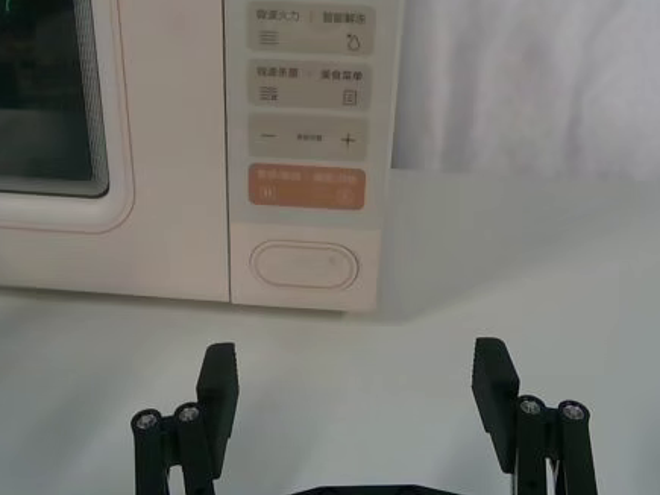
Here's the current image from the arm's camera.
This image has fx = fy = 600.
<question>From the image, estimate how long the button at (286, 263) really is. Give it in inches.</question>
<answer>2.2 inches.</answer>
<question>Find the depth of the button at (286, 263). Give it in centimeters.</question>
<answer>32.1 centimeters.</answer>
